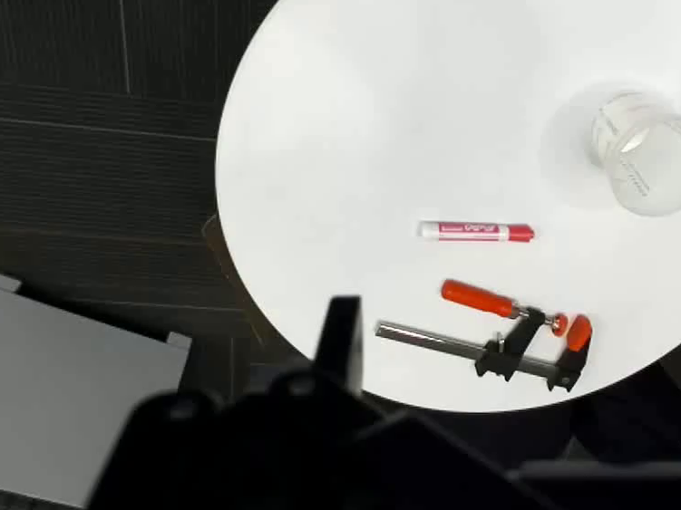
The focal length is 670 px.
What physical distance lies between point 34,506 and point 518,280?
2.978 feet

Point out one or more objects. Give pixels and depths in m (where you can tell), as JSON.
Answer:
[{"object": "slim red-and-white marker", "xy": [475, 232], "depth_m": 0.703}, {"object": "round white table", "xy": [392, 81], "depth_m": 0.620}, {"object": "small clear plastic cup", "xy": [653, 155]}, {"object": "red-handled black-and-steel bar clamp", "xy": [501, 359], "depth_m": 0.778}]

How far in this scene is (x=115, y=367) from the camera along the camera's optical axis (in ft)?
4.796

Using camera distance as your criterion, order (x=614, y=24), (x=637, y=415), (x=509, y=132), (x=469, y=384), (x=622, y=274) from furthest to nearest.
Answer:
1. (x=637, y=415)
2. (x=469, y=384)
3. (x=622, y=274)
4. (x=509, y=132)
5. (x=614, y=24)

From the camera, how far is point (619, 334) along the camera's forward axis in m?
0.781

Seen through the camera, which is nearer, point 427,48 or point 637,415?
point 427,48

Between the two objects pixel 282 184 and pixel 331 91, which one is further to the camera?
pixel 282 184

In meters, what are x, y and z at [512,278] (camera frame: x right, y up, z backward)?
(0.196, -0.027, -0.739)

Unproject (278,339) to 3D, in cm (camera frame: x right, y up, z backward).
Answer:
(-14.6, -20.4, -164.1)

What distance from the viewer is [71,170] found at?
1420 mm

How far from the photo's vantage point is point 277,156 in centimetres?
66.6

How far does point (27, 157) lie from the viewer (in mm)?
1404

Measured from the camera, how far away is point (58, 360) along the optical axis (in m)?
1.411

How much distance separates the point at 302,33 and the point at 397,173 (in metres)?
0.164

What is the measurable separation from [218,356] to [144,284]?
25.3cm

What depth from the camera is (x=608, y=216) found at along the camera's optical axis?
69.2cm

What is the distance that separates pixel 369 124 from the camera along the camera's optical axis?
2.112 feet

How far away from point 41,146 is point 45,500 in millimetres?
669
